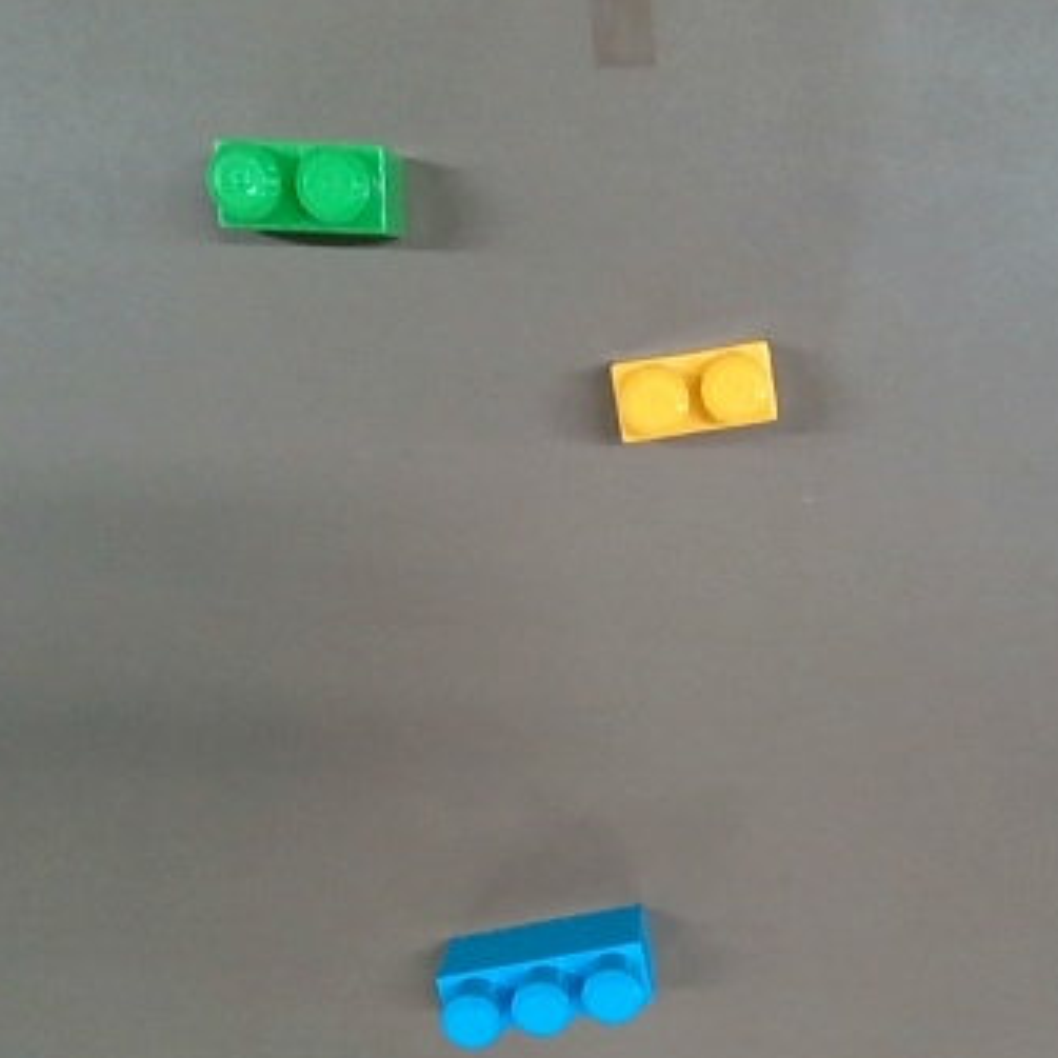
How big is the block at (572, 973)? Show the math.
True size ≈ 9.5 cm
Endpoints: (440, 998), (651, 959)
Size in the image = √((651 − 440)² + (998 − 959)²) = 215 px
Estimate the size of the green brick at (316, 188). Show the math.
True size ≈ 6.8 cm
Endpoints: (209, 185), (402, 191)
Size in the image = √((402 − 209)² + (191 − 185)²) = 193 px
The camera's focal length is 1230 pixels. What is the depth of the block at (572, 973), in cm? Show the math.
Depth = focal length × true size / size in the image = 1230 × 9.5 / 215 = 54.3 cm
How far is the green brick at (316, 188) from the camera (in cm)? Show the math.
Depth = focal length × true size / size in the image = 1230 × 6.8 / 193 = 43.3 cm
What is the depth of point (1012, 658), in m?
0.554
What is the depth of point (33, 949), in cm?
58.4
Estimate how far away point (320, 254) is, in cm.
49.7
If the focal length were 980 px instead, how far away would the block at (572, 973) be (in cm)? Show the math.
Depth = focal length × true size / size in the image = 980 × 9.5 / 215 = 43.3 cm
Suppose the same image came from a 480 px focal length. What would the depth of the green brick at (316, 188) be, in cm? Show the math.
Depth = focal length × true size / size in the image = 480 × 6.8 / 193 = 16.9 cm
